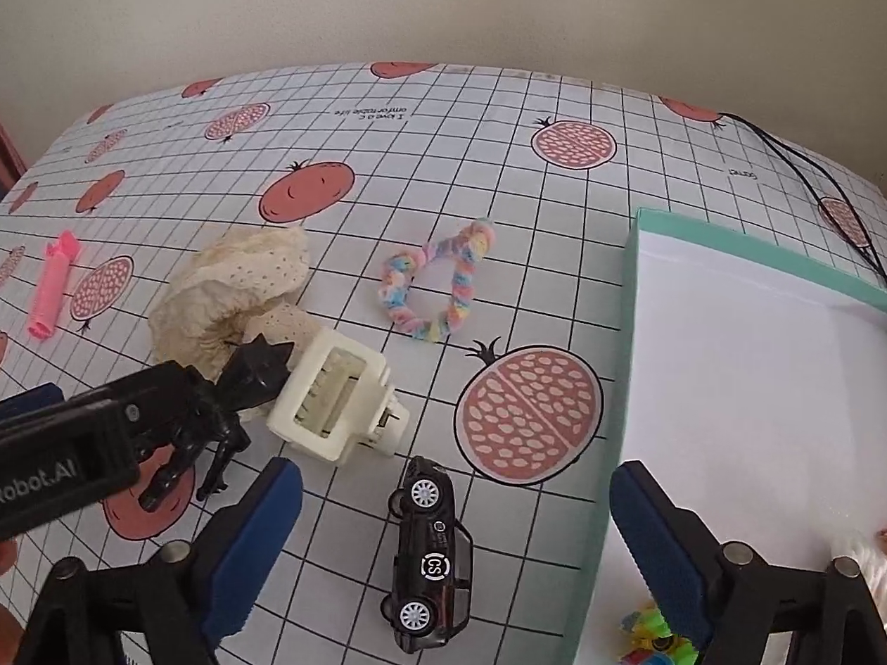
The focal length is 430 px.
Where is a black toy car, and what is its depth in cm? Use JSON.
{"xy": [427, 603], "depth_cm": 12.3}
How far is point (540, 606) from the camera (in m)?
0.146
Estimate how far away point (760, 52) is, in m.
0.282
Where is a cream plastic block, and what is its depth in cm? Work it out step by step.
Pixel: (337, 400)
Edge pixels: (290, 376), (404, 433)
Span in pixels = sqrt((404 - 290)^2 + (433 - 376)^2) = 127 px
True span ≈ 5.4 cm
Distance from the camera = focal length * true span / span in pixels = 430 * 5.4 / 127 = 18.3 cm
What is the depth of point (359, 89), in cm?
35.8
